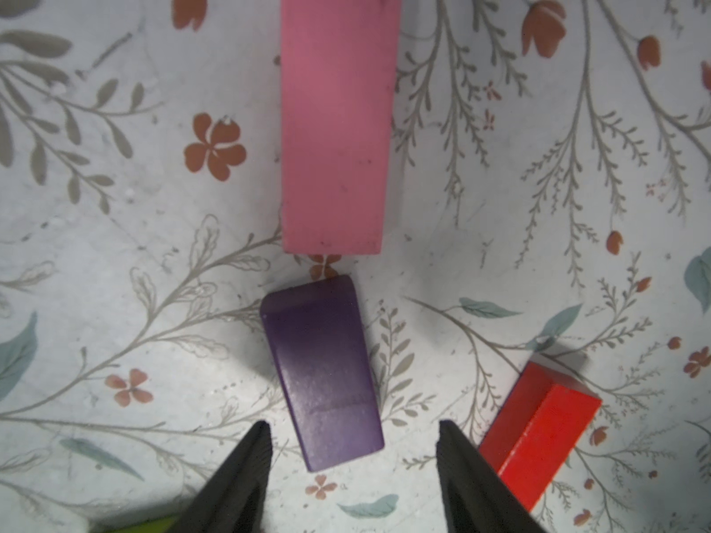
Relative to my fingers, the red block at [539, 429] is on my right.
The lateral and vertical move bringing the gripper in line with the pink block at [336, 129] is 4mm to the left and 83mm up.
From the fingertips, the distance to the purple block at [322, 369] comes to 22mm.
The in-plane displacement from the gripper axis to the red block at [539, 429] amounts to 76mm to the right and 21mm down.
